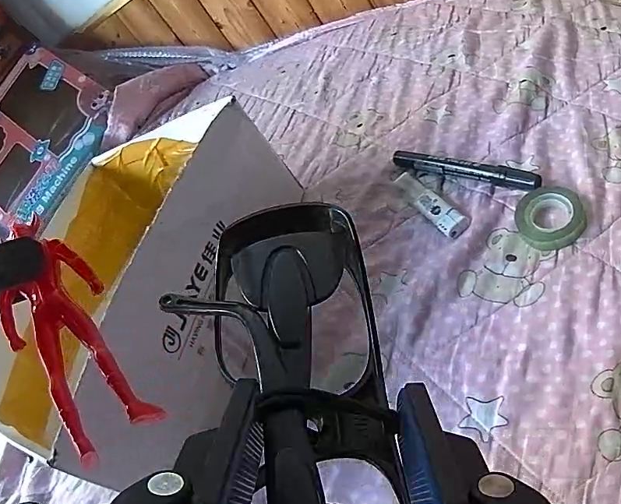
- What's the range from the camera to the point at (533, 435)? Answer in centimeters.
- ~21.7 centimeters
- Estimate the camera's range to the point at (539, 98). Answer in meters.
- ~0.363 meters
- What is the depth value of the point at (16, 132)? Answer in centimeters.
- ~79.2 centimeters
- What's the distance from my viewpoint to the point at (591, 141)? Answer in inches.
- ~12.2 inches
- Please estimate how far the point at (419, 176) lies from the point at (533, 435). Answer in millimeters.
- ~234 millimeters
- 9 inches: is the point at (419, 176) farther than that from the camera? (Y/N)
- Y
